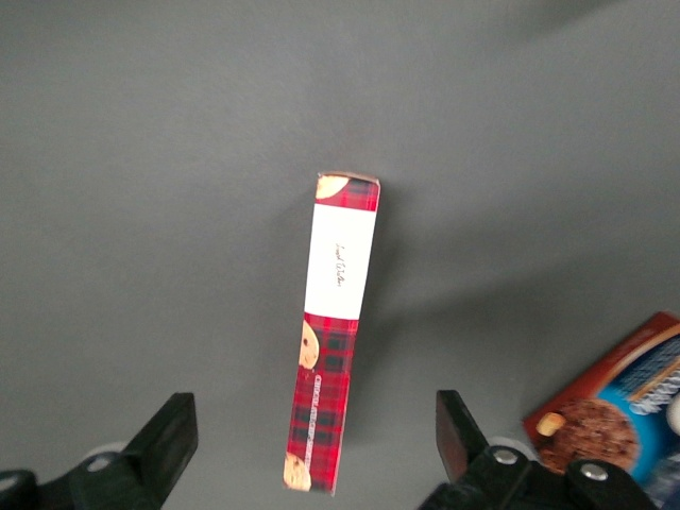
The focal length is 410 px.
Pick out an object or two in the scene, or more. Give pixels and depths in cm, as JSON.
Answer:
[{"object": "red cookie box", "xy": [333, 333], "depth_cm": 26.8}]

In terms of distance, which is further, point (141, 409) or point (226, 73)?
point (141, 409)

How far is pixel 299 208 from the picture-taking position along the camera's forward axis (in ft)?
1.15

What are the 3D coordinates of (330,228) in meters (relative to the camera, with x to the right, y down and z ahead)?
(-0.007, -0.020, 0.257)

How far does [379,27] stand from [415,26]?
28 millimetres

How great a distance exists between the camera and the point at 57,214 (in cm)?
36.3

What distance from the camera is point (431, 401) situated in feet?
1.26

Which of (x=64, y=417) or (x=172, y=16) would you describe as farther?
(x=64, y=417)

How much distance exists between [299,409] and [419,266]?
0.511 ft

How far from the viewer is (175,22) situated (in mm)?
330

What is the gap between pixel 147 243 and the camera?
0.37 m

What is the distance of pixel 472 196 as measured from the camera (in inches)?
13.46

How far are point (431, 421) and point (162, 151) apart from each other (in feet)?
1.13

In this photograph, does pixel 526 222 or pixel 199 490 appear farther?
pixel 199 490

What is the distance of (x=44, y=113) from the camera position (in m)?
0.35

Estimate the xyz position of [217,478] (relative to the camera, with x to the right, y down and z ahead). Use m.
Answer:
(-0.128, 0.222, 0.417)

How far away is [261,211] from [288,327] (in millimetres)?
107

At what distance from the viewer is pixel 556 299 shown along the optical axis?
0.35 m
